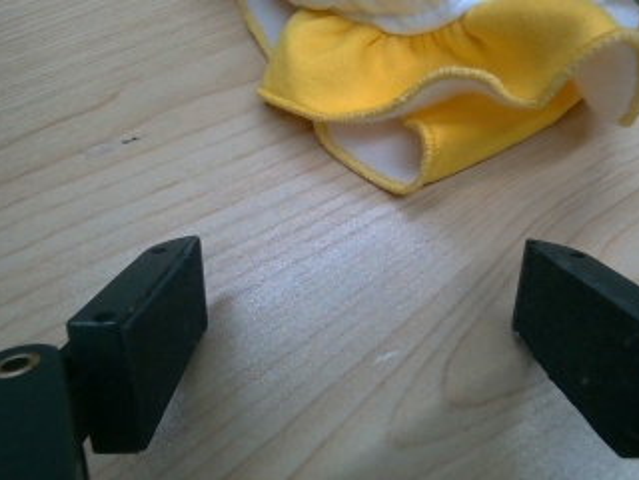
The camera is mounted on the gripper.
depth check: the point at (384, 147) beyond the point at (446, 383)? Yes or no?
yes
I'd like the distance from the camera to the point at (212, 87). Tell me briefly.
About 14.1 centimetres from the camera.
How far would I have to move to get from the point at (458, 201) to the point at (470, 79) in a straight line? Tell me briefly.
I get 3.3 centimetres.
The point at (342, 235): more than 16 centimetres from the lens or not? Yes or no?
no
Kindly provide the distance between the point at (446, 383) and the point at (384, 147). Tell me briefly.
6.5 centimetres
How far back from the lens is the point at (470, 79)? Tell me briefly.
Around 9.9 centimetres.
